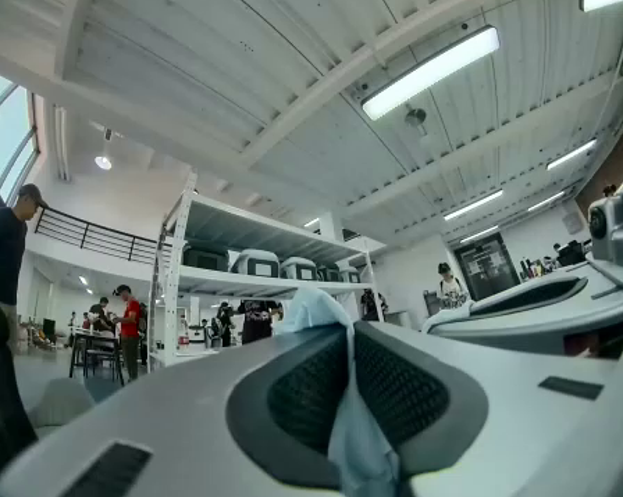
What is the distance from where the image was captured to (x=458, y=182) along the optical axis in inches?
118.95

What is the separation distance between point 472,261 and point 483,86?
6.016 metres

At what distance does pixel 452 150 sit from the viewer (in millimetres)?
2257

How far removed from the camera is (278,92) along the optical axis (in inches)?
58.70

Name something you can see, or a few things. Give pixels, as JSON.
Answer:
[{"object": "pale blue clothing", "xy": [363, 453]}]

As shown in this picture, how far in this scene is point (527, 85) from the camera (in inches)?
44.67

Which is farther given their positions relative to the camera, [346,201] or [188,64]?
[346,201]

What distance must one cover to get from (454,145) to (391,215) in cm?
197.5

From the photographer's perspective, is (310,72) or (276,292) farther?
(276,292)

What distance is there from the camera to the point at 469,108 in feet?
5.234

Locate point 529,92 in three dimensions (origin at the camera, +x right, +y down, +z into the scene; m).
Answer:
(2.505, -1.768, 1.212)

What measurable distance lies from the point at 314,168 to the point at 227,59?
5.088 feet

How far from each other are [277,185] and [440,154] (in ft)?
7.331

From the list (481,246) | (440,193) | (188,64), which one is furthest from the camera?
(481,246)

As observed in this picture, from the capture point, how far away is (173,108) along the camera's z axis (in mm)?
1499

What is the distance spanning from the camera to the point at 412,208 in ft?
12.454

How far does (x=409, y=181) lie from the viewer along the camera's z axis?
2710mm

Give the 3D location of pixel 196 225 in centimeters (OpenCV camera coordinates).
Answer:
(-81.5, -14.2, 143.5)
